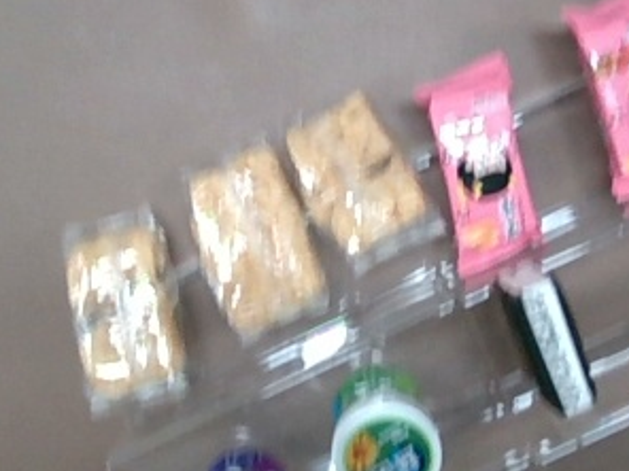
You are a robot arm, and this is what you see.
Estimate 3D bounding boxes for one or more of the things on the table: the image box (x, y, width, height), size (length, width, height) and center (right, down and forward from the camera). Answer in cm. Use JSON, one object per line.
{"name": "white yellow package", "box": [64, 210, 123, 204], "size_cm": [11.4, 6.5, 5.3], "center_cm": [-11.9, 4.5, 54.0]}
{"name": "white yellow package", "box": [287, 91, 151, 176], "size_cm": [9.7, 6.8, 5.8], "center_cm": [2.5, -3.4, 52.7]}
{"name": "white yellow package", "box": [189, 144, 138, 195], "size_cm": [10.6, 7.1, 5.7], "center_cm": [-3.9, 0.3, 53.2]}

